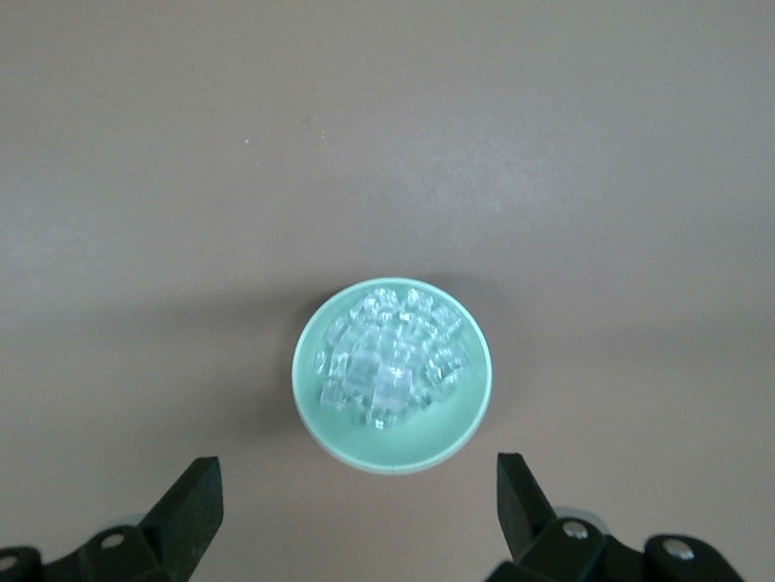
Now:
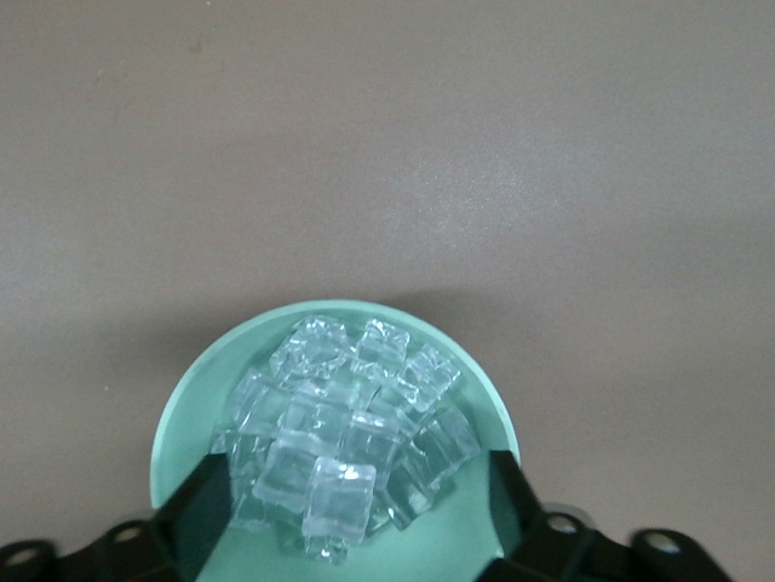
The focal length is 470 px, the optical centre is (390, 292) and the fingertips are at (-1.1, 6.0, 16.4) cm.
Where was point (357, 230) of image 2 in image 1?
[402, 235]
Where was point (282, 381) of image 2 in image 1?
[359, 323]
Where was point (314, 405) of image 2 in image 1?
[377, 337]
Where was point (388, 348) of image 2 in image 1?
[420, 305]
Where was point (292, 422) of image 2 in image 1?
[364, 346]
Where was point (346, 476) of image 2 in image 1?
[394, 376]
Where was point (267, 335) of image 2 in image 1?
[351, 297]
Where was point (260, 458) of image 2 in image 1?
[345, 365]
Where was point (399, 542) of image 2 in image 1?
[423, 415]
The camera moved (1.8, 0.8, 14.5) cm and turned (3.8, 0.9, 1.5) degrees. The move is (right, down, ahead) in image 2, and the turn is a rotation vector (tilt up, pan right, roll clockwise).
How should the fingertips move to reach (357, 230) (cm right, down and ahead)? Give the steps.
Match in image 1: (402, 235)
Lens distortion: small
Without the rotation = (402, 235) rotated by (-3.8, -0.9, -1.5) degrees = (393, 266)
Shift in x = 393 - 357 = 36 px
Pixels from centre = 393 - 390 = 3 px
Depth = (focal length · move right - pixels from centre · move ahead) / shift = (470 · 1.8 - 3 · 14.5) / 36 = (846 - 43.5) / 36 = 802.5 / 36 = 22.3 cm
Right of the camera = (x - centre x) · depth / focal length = (357 - 390) · 22.3 / 470 = -1.6 cm
Down from the camera = (y - centre y) · depth / focal length = (230 - 292) · 22.3 / 470 = -2.9 cm
Offset = (right, down, depth) - fingertips = (-1.6, -2.9, 22.3) - (-1.1, 6.0, 16.4) = (-0.5, -8.9, 5.9) cm
Is that point where the fingertips would close? no
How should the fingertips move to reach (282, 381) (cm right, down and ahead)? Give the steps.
Match in image 1: (359, 323)
Lens distortion: small
Without the rotation = (359, 323) rotated by (-3.8, -0.9, -1.5) degrees = (353, 355)
Shift in x = 353 - 282 = 71 px
Pixels from centre = 353 - 390 = -37 px
Depth = (focal length · move right - pixels from centre · move ahead) / shift = (470 · 1.8 - (-37) · 14.5) / 71 = (846 - (-536.5)) / 71 = 1382.5 / 71 = 19.5 cm
Right of the camera = (x - centre x) · depth / focal length = (282 - 390) · 19.5 / 470 = -4.5 cm
Down from the camera = (y - centre y) · depth / focal length = (381 - 292) · 19.5 / 470 = 3.7 cm
Offset = (right, down, depth) - fingertips = (-4.5, 3.7, 19.5) - (-1.1, 6.0, 16.4) = (-3.4, -2.3, 3.1) cm
Is that point where the fingertips would close? no
